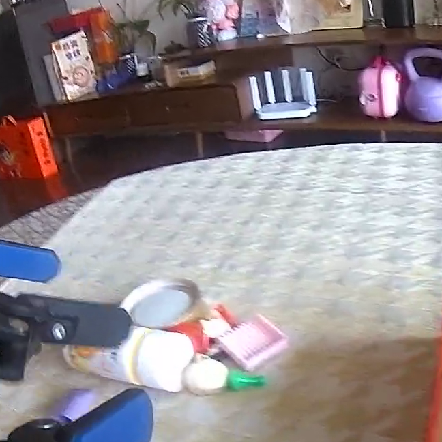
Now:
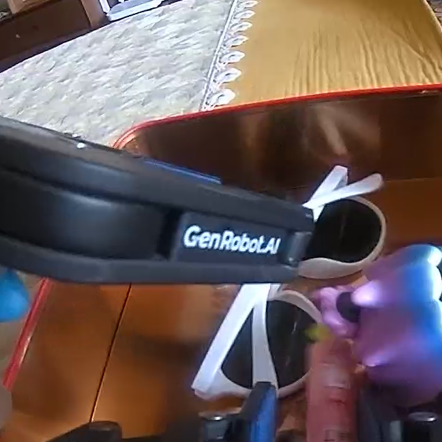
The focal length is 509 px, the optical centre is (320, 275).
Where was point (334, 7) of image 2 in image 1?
out of view
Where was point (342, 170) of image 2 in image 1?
out of view
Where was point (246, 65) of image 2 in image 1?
out of view
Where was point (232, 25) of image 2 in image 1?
out of view
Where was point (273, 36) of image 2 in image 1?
out of view
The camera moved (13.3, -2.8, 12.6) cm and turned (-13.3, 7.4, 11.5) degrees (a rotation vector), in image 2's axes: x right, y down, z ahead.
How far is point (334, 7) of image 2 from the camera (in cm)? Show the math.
Same point in image 1: out of view, so can't triangulate
Depth by eye ≈ 44.0 cm
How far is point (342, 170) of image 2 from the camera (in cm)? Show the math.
Same point in image 1: out of view, so can't triangulate
Depth by eye ≈ 23.6 cm
